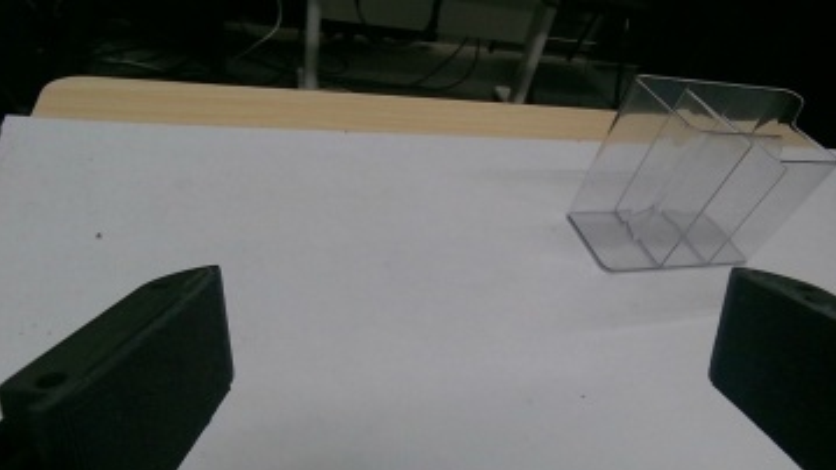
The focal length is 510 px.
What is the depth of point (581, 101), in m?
2.007
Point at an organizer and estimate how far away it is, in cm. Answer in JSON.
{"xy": [706, 168], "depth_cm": 28.0}
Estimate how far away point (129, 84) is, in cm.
37.9
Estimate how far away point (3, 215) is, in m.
0.246
